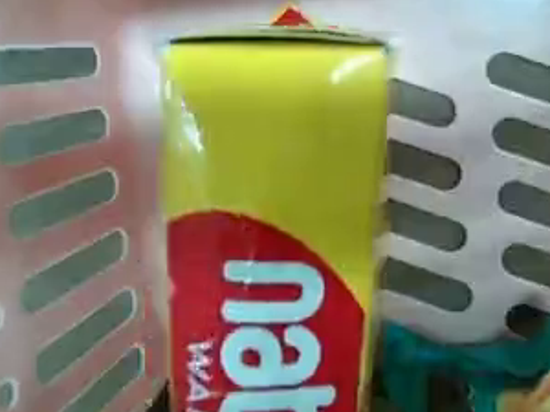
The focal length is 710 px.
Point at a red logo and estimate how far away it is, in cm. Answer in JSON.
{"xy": [266, 325], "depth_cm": 10.3}
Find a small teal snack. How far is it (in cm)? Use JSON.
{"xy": [527, 381], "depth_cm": 17.5}
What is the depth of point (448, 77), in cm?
19.9
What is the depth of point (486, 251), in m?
0.205
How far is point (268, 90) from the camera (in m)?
0.095
